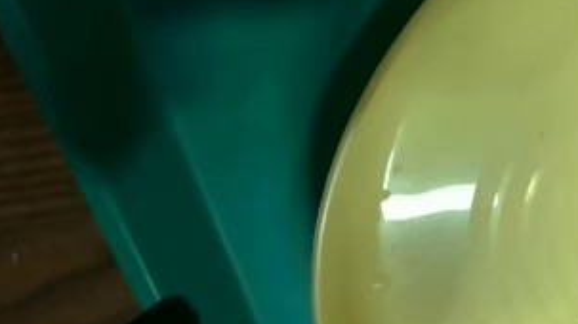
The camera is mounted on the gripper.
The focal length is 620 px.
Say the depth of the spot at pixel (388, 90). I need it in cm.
~12.3 centimeters

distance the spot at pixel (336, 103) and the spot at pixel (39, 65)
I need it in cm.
~5.5 centimeters

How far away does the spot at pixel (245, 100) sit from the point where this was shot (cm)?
~12.9 centimeters

